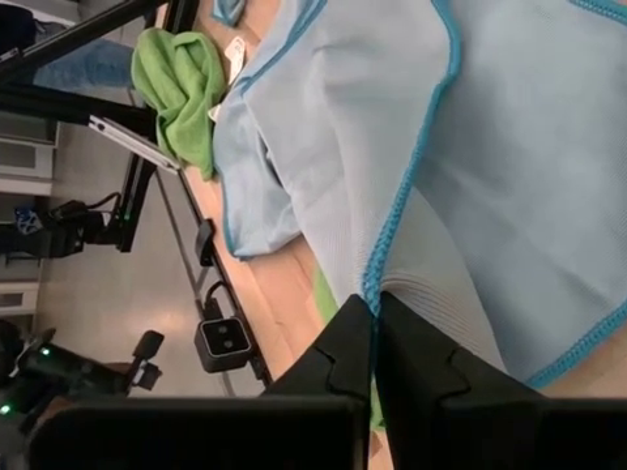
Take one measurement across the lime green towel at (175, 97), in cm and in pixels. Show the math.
Physical span ≈ 16.3 cm
Edge pixels: (169, 155), (183, 32)
Apparent span = √((183 − 169)² + (155 − 32)²) = 124 px
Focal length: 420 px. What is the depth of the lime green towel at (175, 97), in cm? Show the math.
Distance from the camera = focal length × physical span / apparent span = 420 × 16.3 / 124 = 55.2 cm
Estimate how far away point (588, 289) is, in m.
0.189
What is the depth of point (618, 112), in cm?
17.9
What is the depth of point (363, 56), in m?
0.298
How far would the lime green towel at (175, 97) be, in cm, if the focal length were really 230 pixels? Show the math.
Distance from the camera = focal length × physical span / apparent span = 230 × 16.3 / 124 = 30.2 cm
